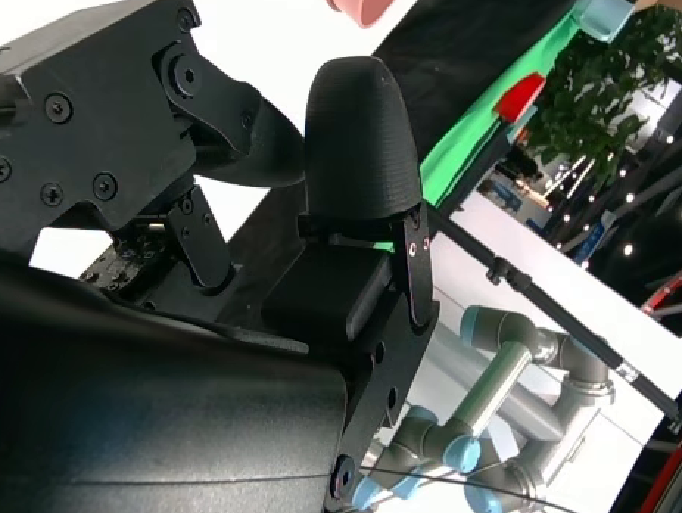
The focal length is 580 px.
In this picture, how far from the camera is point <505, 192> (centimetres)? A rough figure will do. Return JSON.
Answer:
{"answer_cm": 439}
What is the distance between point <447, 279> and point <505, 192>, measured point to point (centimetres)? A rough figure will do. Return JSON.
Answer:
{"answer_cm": 288}
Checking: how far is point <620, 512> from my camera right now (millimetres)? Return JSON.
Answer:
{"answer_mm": 3191}
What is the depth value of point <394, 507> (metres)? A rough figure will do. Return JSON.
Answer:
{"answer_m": 1.64}
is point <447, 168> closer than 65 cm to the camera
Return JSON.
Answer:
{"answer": false}
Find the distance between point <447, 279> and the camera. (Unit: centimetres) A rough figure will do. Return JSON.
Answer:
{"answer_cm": 173}
